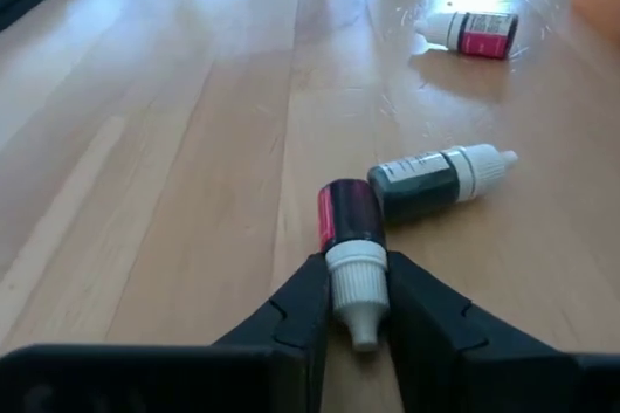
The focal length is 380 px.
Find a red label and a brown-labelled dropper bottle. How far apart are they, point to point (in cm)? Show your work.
Red label: pixel (323, 198), depth ≈ 10.6 cm
Brown-labelled dropper bottle: pixel (351, 232), depth ≈ 9.4 cm
Difference in the image plane ≈ 1.1 cm
Depth difference = 10.6 - 9.4 = 1.2 cm
Distance = sqrt(difference in the image plane^2 + depth difference^2) = sqrt(1.1^2 + 1.2^2) = 1.6 cm
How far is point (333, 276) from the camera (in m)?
0.088
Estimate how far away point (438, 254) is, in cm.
10.5
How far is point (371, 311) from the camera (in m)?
0.083
